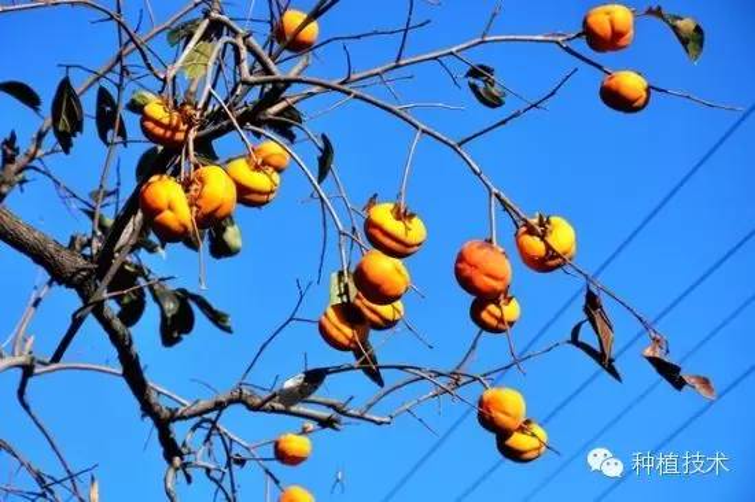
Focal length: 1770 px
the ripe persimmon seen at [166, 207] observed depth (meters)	1.69
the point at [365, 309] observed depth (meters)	1.84
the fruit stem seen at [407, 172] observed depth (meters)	1.78
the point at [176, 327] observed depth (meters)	2.33
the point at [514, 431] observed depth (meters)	1.91
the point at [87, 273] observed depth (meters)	2.10
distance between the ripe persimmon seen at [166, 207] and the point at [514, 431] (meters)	0.47
